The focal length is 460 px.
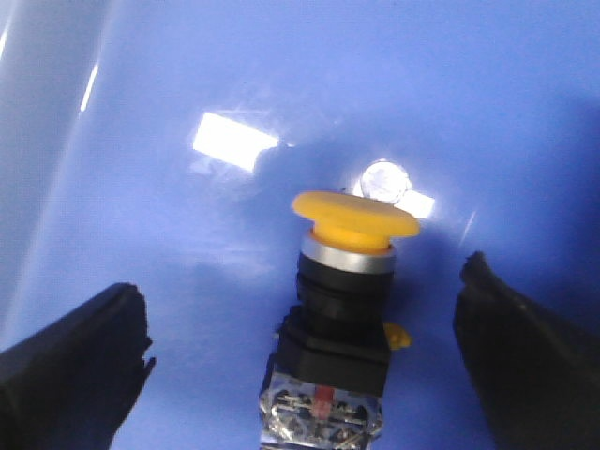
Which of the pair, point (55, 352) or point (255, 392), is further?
point (255, 392)

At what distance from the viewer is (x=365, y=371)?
5.33 inches

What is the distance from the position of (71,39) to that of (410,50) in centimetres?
11.1

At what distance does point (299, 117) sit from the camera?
0.159m

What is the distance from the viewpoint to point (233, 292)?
16.4 centimetres

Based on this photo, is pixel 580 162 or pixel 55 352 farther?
pixel 580 162

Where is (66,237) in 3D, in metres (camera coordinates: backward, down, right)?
(-0.164, 0.012, -0.083)

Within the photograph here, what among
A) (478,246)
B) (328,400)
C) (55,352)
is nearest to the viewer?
(55,352)

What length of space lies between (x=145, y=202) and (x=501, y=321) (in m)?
0.121

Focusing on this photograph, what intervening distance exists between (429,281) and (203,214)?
0.082 metres

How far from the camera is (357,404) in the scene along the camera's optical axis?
0.451 feet

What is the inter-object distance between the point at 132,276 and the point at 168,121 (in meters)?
0.056

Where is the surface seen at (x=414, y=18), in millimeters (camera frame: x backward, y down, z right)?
(-156, -63, 38)

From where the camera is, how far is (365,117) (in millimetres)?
158

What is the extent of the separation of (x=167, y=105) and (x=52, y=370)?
0.109 meters

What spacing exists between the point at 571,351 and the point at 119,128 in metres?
0.147

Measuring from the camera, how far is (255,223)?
16.2 centimetres

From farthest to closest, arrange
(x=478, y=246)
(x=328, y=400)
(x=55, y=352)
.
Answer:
(x=478, y=246), (x=328, y=400), (x=55, y=352)

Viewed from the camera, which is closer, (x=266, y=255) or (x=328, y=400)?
(x=328, y=400)

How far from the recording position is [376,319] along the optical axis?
0.139 meters

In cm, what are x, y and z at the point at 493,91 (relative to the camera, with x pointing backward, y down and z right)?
(-15.5, -3.8, 6.5)

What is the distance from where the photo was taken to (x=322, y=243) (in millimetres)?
134

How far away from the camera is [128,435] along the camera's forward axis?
6.60 inches
